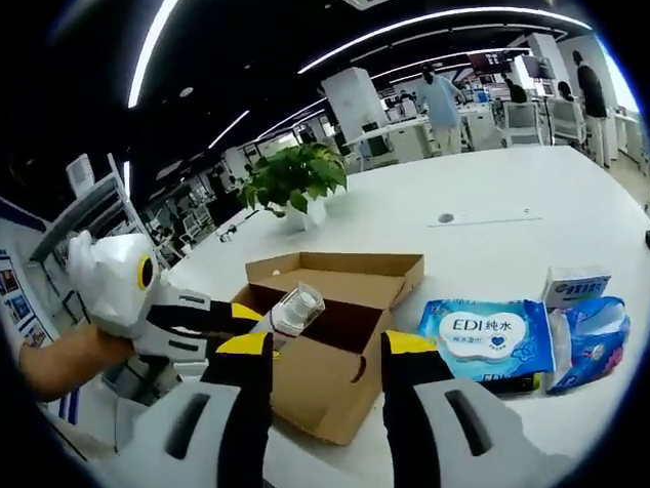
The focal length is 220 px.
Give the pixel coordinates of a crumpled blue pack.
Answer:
(599,339)

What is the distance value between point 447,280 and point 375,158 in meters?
4.490

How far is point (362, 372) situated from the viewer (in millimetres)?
180

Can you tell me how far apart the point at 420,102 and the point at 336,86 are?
3.409 metres

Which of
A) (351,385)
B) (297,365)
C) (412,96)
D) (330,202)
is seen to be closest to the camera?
(351,385)

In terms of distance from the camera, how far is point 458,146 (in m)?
2.100

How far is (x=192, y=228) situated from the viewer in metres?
4.605

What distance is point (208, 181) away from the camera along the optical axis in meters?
5.591

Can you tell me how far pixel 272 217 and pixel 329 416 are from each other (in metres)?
1.041

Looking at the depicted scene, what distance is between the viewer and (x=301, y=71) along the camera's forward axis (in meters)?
3.323

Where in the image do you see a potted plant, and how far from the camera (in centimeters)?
[294, 176], 63.0 centimeters

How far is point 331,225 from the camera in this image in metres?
0.702

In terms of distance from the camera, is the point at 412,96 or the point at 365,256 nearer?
the point at 365,256

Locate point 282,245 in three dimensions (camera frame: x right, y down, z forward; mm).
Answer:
(-147, 5, 737)

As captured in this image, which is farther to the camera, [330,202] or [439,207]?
[330,202]

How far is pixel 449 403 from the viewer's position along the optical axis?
4.5 centimetres

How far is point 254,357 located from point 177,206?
22.619 feet

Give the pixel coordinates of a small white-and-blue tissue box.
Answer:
(576, 285)

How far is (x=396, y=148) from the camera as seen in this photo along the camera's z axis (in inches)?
111.35

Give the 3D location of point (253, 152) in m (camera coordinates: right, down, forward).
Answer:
(-2.071, -2.652, 5.630)
